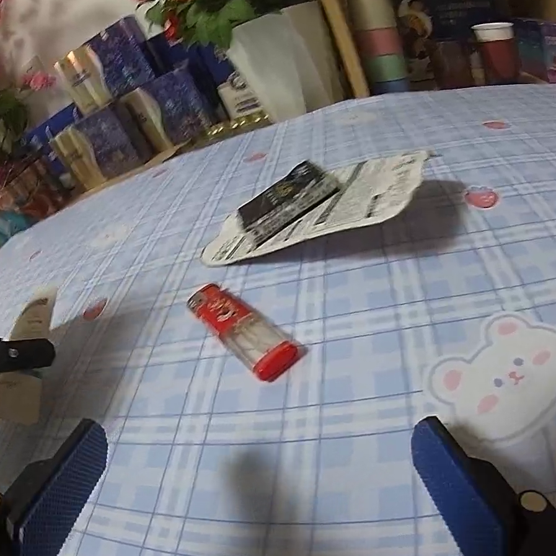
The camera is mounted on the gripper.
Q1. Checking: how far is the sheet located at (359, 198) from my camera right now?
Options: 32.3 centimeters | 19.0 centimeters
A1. 19.0 centimeters

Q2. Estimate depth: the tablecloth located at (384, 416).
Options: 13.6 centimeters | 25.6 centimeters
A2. 13.6 centimeters

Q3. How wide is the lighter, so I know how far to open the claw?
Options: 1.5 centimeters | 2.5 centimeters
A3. 2.5 centimeters

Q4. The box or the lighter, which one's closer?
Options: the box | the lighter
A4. the lighter

